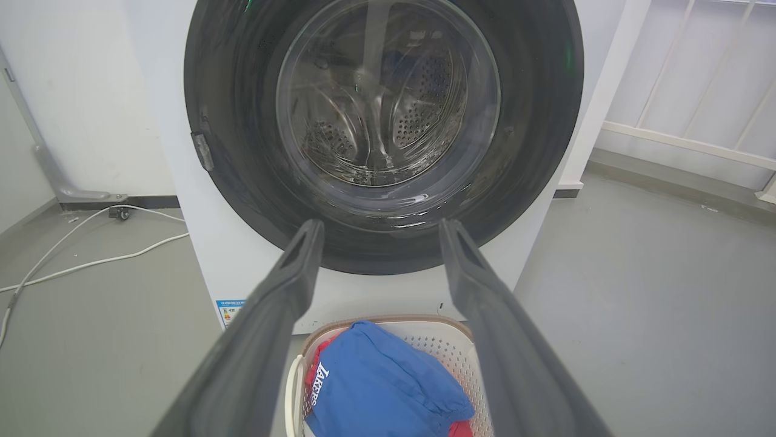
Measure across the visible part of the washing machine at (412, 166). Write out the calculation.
True size ≈ 54.7 cm
Endpoints: (170, 166), (558, 166)
Apparent size = 558 - 170 = 388 px
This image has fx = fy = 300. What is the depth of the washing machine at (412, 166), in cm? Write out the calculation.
Distance = focal length * true size / apparent size = 300 * 54.7 / 388 = 42.3 cm
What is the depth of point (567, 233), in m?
1.081
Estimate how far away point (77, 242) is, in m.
0.886
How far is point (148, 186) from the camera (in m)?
1.019
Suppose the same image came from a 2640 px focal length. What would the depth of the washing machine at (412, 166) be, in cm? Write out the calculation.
Distance = focal length * true size / apparent size = 2640 * 54.7 / 388 = 372.2 cm
